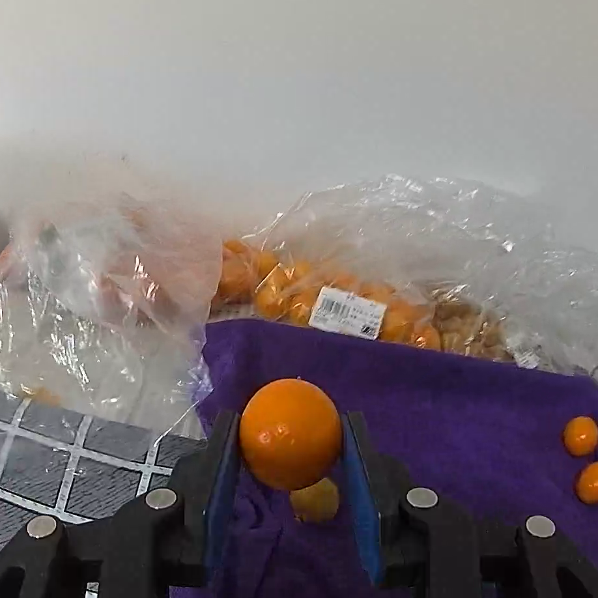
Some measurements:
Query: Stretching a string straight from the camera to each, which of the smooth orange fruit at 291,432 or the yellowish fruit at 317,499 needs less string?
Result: the smooth orange fruit
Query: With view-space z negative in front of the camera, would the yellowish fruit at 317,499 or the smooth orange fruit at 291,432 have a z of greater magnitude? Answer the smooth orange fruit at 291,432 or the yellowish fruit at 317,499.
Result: the yellowish fruit
